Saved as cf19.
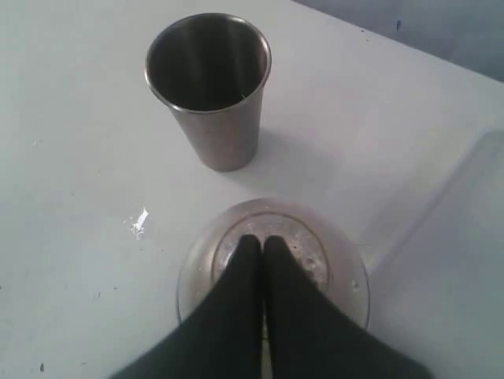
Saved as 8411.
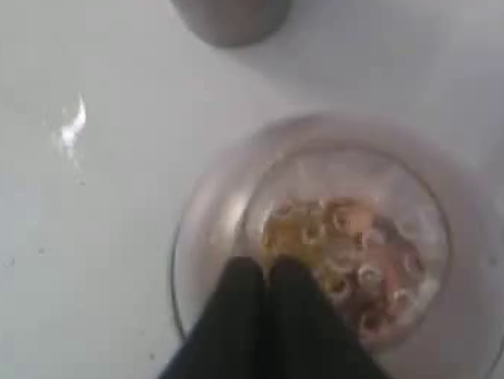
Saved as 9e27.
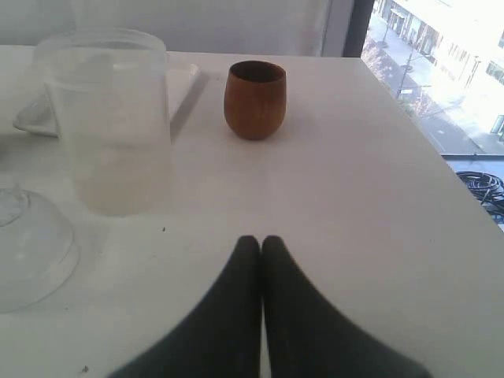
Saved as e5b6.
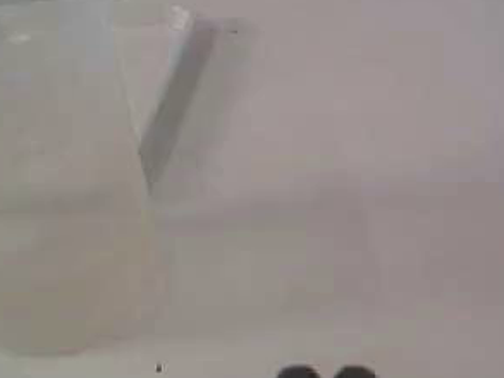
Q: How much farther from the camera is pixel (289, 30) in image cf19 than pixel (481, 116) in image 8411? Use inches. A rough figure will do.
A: 4 inches
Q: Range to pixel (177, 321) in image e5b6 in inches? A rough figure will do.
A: 14 inches
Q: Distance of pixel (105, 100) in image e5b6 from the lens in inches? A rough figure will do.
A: 13 inches
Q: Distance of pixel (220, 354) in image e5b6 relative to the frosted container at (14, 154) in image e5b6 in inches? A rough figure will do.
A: 5 inches
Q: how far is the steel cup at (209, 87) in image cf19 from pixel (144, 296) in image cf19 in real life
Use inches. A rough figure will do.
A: 7 inches
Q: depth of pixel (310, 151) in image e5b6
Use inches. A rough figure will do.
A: 18 inches
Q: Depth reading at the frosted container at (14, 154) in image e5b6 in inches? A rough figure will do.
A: 12 inches
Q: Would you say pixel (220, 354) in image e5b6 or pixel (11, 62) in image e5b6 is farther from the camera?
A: pixel (220, 354) in image e5b6
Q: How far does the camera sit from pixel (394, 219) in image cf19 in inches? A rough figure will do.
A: 14 inches
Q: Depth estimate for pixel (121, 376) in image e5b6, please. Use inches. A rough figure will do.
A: 13 inches
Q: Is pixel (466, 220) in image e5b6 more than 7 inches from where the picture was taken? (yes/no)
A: yes
